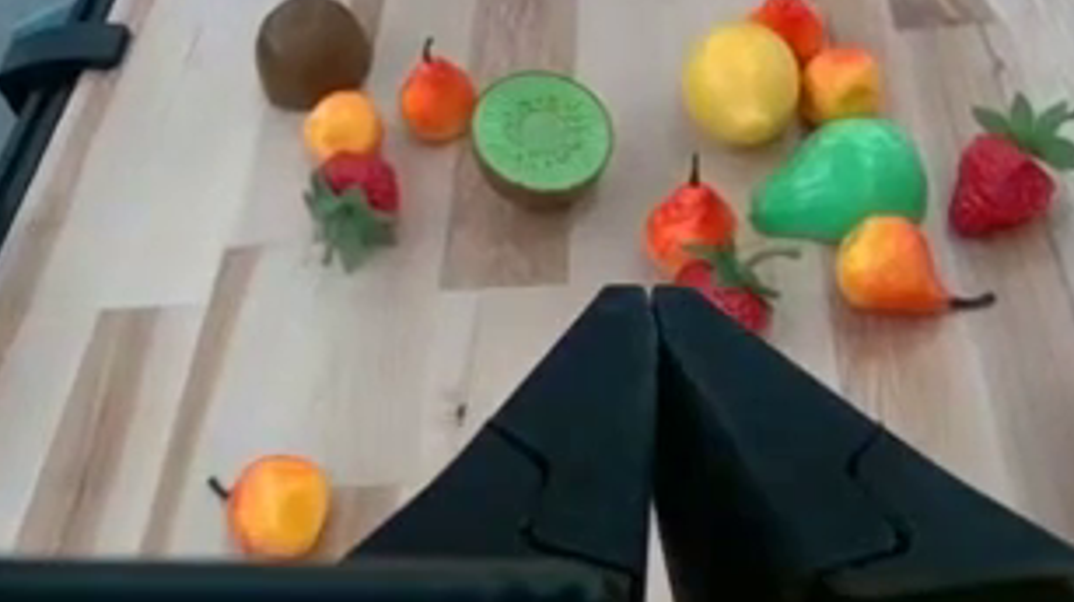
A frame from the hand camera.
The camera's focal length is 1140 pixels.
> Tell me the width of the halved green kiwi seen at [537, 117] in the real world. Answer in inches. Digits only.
1.9
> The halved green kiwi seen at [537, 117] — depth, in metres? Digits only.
0.410
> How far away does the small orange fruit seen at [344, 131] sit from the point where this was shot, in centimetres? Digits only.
43.5
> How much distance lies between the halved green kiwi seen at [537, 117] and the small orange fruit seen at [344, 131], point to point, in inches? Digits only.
3.1
